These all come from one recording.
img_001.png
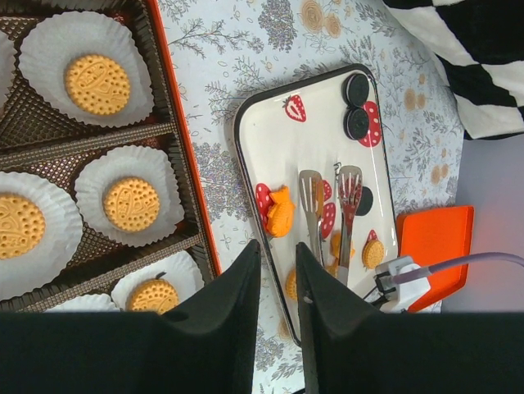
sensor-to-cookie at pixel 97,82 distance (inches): 12
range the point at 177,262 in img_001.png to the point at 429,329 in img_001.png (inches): 14
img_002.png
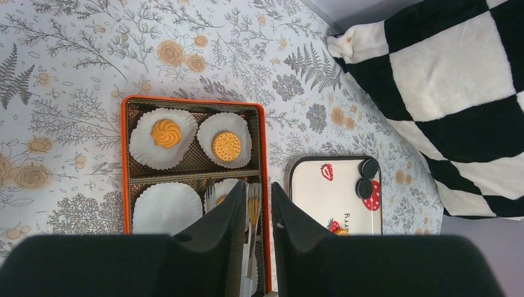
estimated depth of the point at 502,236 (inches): 28
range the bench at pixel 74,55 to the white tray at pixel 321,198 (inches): 19
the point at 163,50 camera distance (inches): 16
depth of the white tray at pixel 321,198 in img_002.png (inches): 21
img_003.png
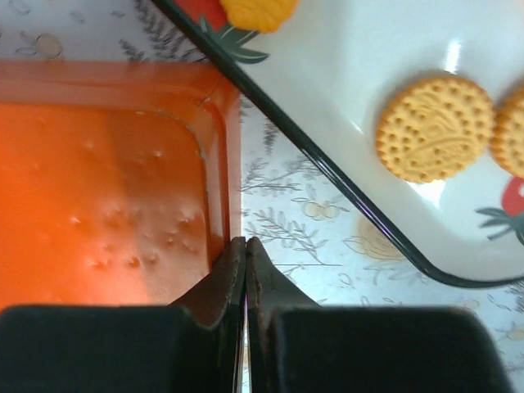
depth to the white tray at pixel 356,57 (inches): 6
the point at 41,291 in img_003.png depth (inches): 5
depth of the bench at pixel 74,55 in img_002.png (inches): 13
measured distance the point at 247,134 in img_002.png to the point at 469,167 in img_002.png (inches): 20
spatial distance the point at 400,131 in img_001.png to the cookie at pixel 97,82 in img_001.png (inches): 19
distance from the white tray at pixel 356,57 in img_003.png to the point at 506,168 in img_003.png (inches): 3
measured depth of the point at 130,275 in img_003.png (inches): 5
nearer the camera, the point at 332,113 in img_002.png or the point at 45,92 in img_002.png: point at 45,92 in img_002.png
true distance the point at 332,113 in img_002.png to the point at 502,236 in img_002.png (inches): 24
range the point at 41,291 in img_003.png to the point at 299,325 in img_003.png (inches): 6
